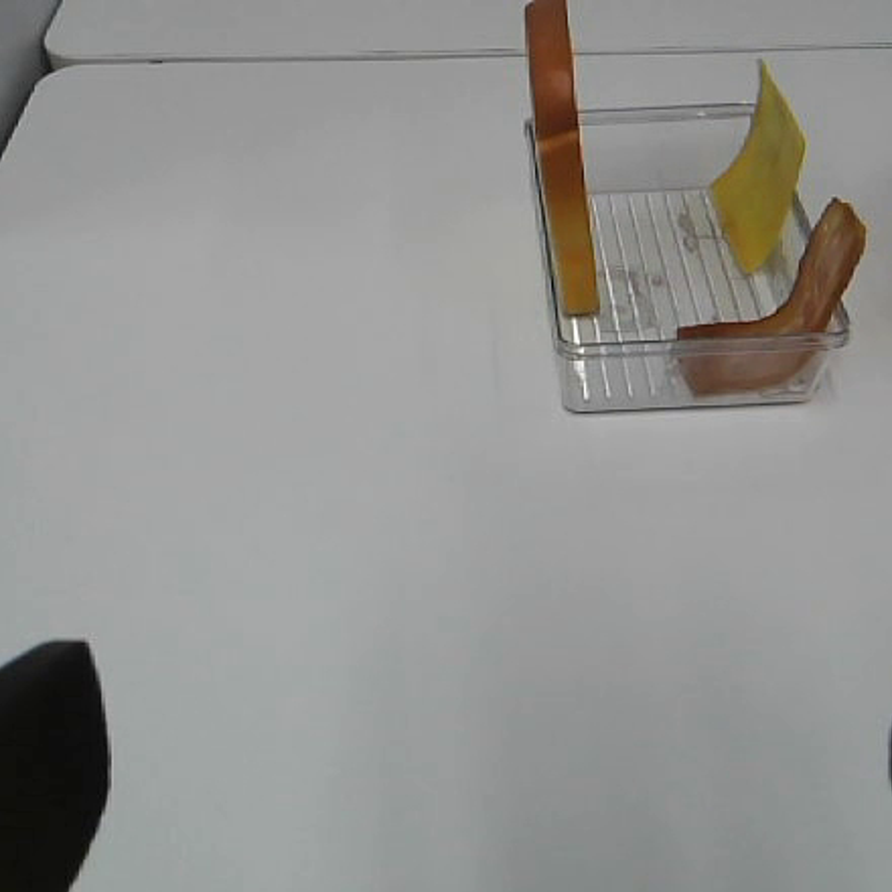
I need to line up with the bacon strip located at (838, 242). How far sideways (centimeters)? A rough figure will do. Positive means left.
-16
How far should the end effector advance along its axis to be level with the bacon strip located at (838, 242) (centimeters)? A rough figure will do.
36
